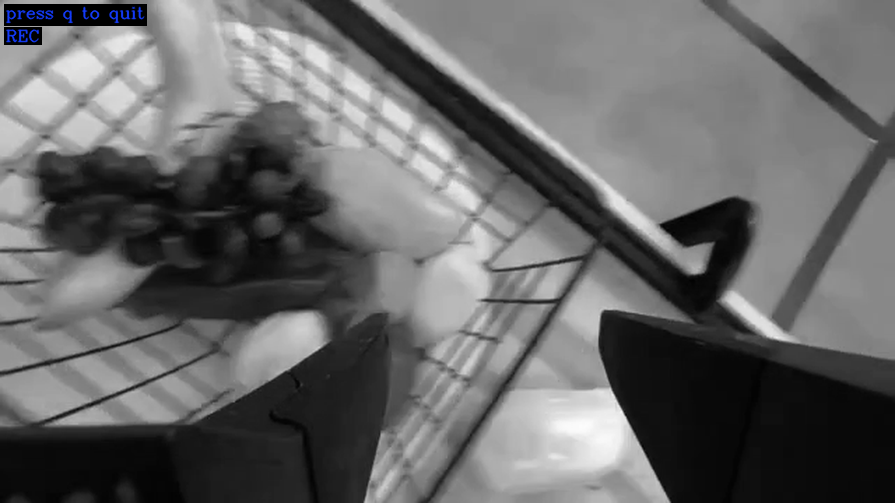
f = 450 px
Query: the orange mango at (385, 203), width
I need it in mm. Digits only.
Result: 60
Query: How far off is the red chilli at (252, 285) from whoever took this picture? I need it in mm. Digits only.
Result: 265
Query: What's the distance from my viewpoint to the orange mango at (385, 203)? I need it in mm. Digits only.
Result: 272
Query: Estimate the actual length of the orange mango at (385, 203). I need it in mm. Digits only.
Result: 95
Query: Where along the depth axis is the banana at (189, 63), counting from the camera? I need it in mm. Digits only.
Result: 251
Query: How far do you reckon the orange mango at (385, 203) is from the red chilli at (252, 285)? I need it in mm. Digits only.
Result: 92
